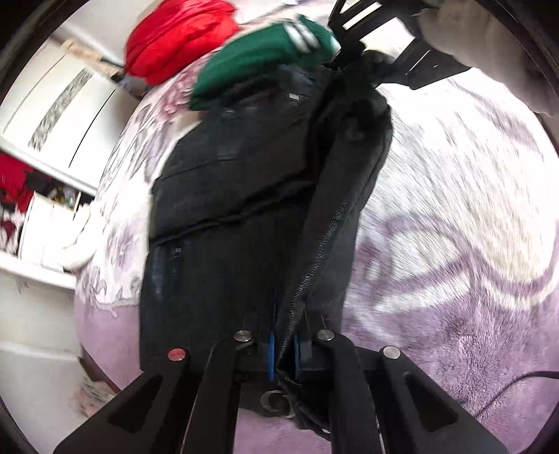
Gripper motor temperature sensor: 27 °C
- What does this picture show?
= A wide-angle view of a black garment being handled by grippers on a purple and cream patterned cover, with red and green fabric behind it.
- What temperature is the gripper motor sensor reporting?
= 27 °C
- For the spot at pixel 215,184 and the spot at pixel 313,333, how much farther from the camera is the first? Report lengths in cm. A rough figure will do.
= 20
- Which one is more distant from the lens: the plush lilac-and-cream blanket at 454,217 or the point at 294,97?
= point at 294,97
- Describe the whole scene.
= A dark garment with a zip lies on a patterned, soft-looking purple and cream cover, and part of it is lifted up near a black gripper. Folded red and green fabrics sit beyond it. More black gripper parts reach in from the bottom of the view.
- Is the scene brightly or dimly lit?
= Brightly lit
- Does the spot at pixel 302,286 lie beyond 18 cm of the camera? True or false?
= False
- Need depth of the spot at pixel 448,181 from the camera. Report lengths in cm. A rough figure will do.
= 18
